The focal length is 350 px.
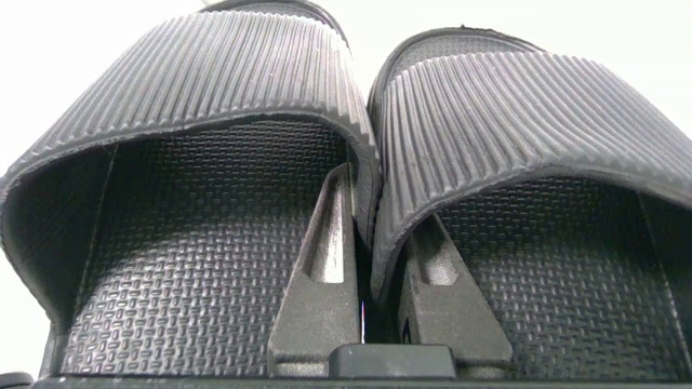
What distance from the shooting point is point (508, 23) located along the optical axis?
426mm
